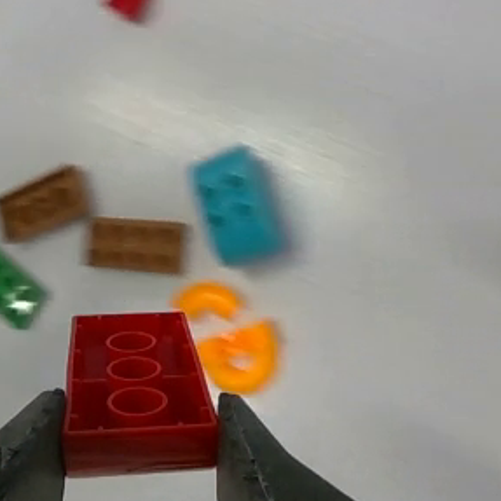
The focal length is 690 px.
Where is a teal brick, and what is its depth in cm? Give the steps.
Location: (234, 203)
Edge pixels: (222, 152), (257, 264)
Span in the image = √((257 - 222)² + (264 - 152)²) = 117 px
True span ≈ 6.4 cm
Depth = focal length · true span / span in the image = 690 · 6.4 / 117 = 37.7 cm
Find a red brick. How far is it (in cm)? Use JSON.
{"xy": [138, 365], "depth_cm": 16.9}
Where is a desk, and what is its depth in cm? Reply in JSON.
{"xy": [468, 86], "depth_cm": 35.3}
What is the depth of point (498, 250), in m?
0.351
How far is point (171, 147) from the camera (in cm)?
41.9
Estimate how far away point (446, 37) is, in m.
0.356
